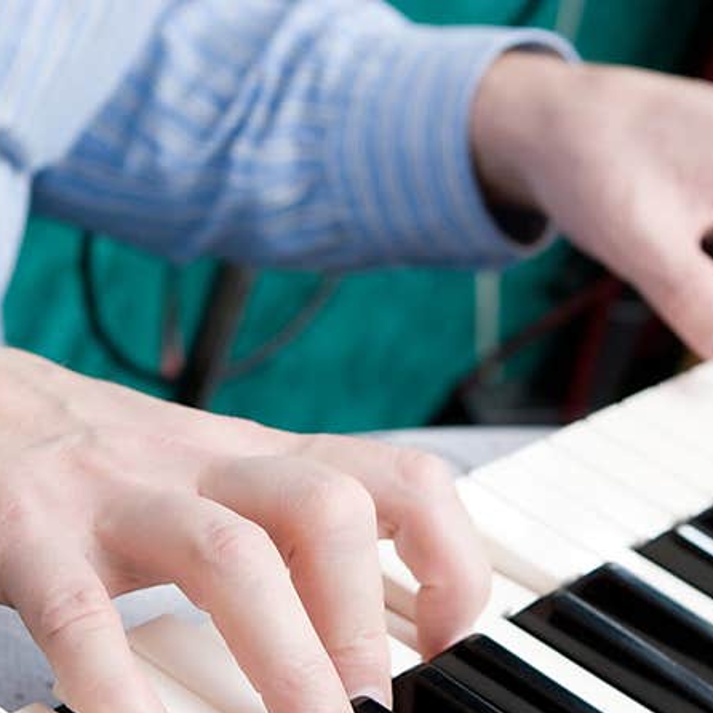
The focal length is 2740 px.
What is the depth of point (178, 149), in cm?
100.1
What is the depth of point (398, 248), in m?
1.02
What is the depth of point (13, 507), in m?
0.69
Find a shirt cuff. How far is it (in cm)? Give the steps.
Position in the image: (427, 147)
Edges: (427, 29), (427, 262)
Apparent span = 262 - 29 = 233 px
Actual span: about 8.4 cm
Distance from the camera = focal length * actual span / apparent span = 2740 * 8.4 / 233 = 98.8 cm
